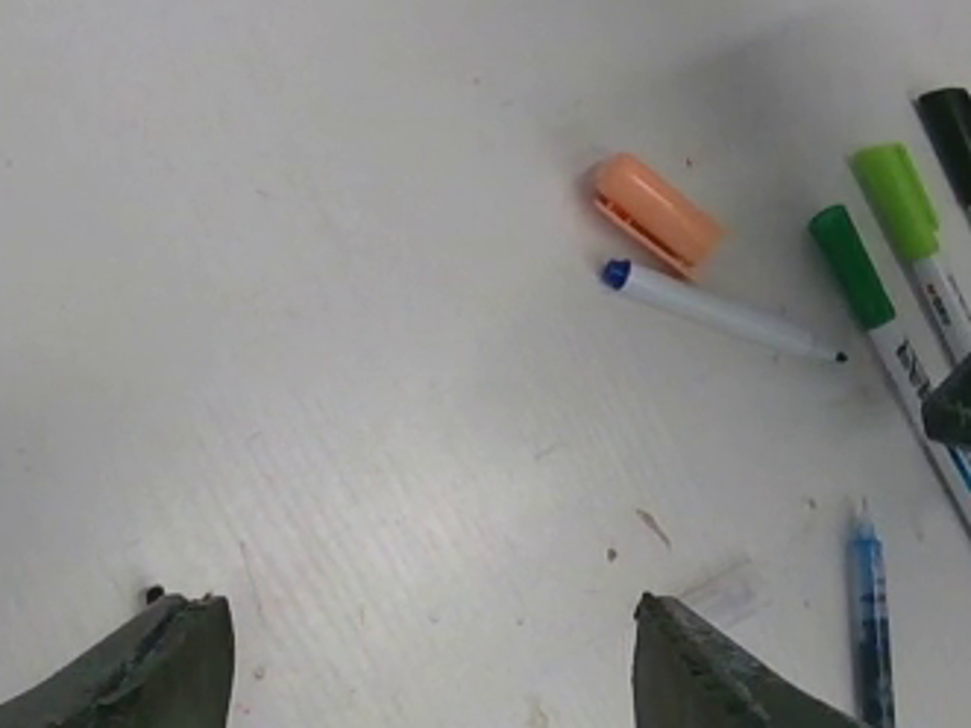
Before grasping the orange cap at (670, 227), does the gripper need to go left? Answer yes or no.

no

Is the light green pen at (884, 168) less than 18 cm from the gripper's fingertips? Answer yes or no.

no

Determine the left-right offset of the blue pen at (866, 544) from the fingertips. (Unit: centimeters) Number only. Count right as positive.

13.9

